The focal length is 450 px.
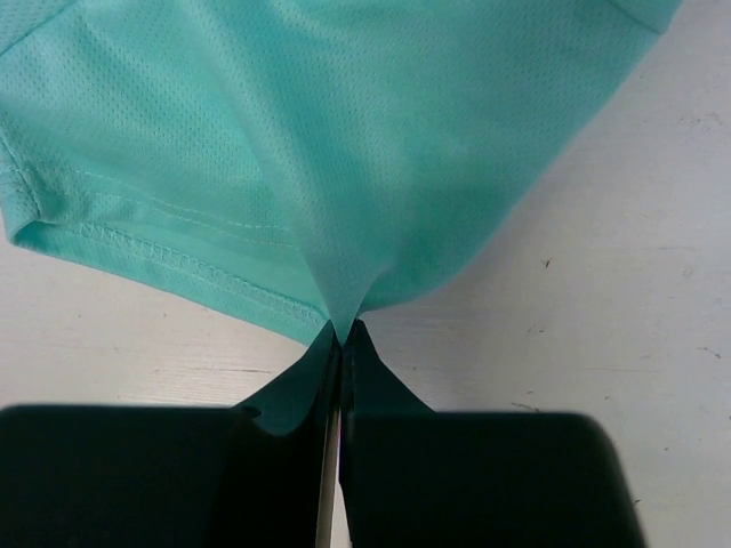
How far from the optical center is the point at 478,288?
5.84 inches

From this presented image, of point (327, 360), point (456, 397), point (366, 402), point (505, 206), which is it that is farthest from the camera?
point (456, 397)

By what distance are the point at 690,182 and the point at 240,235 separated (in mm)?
133

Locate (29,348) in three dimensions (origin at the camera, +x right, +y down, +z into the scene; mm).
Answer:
(-155, 31, 204)

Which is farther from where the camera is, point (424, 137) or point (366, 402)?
point (424, 137)

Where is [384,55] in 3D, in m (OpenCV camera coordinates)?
(0.005, -0.057, 0.112)

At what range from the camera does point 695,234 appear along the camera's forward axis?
127 millimetres

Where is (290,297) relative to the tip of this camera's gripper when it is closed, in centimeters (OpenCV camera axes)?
(-2.1, -1.1, 1.1)

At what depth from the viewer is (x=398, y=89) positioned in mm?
116

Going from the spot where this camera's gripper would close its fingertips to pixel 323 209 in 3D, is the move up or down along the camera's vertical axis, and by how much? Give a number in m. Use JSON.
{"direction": "up", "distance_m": 0.038}

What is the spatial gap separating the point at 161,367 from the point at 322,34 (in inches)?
6.02

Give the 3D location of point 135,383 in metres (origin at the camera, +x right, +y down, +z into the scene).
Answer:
(-0.107, 0.047, 0.205)

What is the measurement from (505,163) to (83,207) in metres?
0.135

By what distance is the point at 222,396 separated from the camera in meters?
0.201

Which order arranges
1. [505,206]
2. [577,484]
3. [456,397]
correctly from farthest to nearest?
[456,397], [505,206], [577,484]

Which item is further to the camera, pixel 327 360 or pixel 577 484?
pixel 327 360

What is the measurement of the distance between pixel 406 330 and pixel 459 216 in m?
0.050

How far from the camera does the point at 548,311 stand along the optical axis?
0.149 m

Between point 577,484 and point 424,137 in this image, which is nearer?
point 577,484

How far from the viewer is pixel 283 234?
0.475 ft

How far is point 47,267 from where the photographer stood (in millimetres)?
173

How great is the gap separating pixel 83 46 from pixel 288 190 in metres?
0.067

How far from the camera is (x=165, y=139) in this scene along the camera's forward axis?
131 millimetres

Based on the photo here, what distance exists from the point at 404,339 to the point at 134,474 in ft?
0.455

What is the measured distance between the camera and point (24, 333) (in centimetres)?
19.8

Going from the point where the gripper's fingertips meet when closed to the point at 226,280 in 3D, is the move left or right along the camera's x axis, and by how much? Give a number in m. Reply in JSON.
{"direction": "left", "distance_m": 0.043}

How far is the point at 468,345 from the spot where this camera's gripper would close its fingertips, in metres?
0.046
